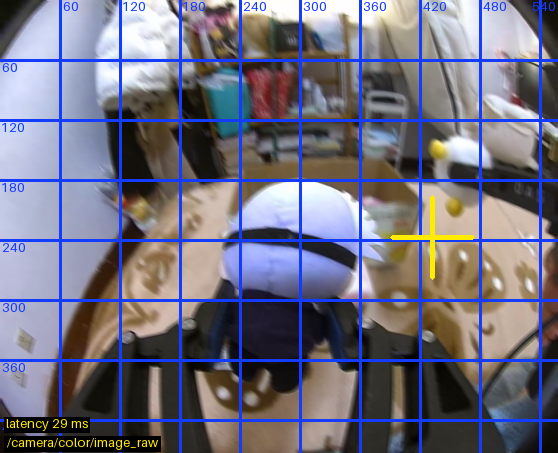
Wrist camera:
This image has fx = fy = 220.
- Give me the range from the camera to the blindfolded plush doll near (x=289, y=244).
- Approx. 8.0 cm
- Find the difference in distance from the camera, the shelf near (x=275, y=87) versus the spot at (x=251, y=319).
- Approx. 69.1 cm
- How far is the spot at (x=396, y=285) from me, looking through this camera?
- Approx. 27.4 cm
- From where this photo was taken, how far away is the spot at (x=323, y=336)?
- Approx. 8.7 cm
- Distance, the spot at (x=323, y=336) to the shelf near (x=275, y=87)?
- Approx. 94.2 cm
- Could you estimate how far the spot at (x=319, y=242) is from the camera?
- Approx. 8.1 cm
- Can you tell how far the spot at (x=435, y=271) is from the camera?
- Approx. 27.4 cm
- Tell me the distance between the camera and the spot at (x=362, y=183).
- Approx. 35.4 cm
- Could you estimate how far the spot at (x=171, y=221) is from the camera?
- Approx. 46.6 cm
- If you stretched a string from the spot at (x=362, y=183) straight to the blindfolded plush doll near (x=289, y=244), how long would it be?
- Approx. 32.2 cm
